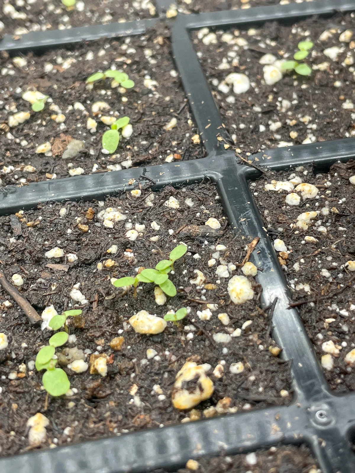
Input: How far from the camera would you say the tiny sprout @ <48, 353> is? Roughly is fine. Tell me briefly.
Output: Around 4 inches.
Input: Can you see whether point <23, 118> or the true leaf @ <56, 382> is farther from the camera? Tell me briefly.
Output: Point <23, 118>.
Input: Estimate the distance from the camera to point <5, 244>. Roughly is fine. Tell me briefly.
Output: Somewhere near 5 inches.
Input: Give me the direct distance from the small twig in soil @ <198, 301> to the true leaf @ <56, 382>. Roughly is fine. Tell me briefly.
Output: Just about 1 inch.
Input: Depth of the small twig in soil @ <198, 301> from the viewer? Roughly is fine. Tell me briefly.
Output: 4 inches, roughly.
Input: Given 4 inches, is point <114, 159> nearer the camera than that? Answer yes or no.
Output: no
